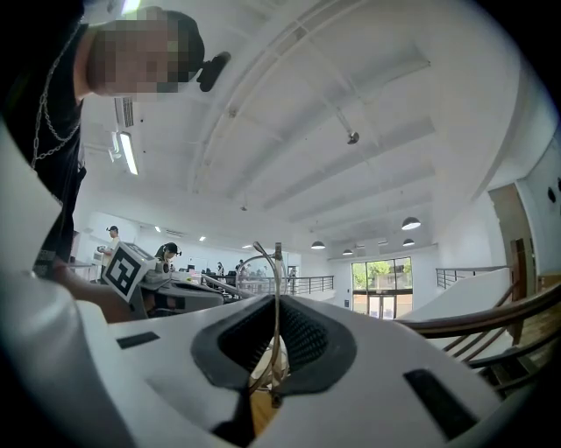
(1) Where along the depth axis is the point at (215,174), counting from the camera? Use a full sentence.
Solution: The z-distance from the camera to the point at (215,174) is 10.1 feet.
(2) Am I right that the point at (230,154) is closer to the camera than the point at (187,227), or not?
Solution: Yes
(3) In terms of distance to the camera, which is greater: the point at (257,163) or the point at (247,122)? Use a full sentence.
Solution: Of the point at (257,163) and the point at (247,122), the one sitting further away is the point at (257,163).
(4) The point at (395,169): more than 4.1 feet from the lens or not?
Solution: Yes
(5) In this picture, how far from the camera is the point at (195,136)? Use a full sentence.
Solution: The camera sees the point at (195,136) at a depth of 6.3 feet.
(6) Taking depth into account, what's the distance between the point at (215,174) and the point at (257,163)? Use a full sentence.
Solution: A string stretched from the point at (215,174) to the point at (257,163) would measure 3.9 feet.
